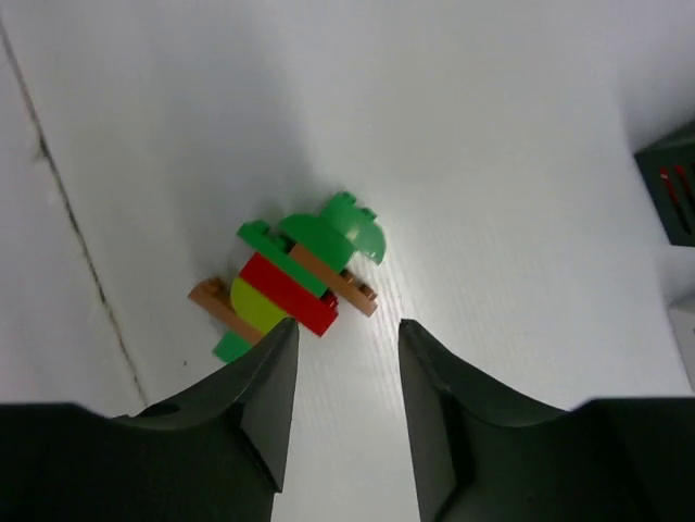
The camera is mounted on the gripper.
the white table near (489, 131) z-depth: 29.1 cm
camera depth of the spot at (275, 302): 25.9 cm
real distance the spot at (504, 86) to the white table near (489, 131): 3.1 cm
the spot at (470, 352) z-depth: 30.7 cm
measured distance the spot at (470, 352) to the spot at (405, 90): 18.7 cm
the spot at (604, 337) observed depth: 31.5 cm
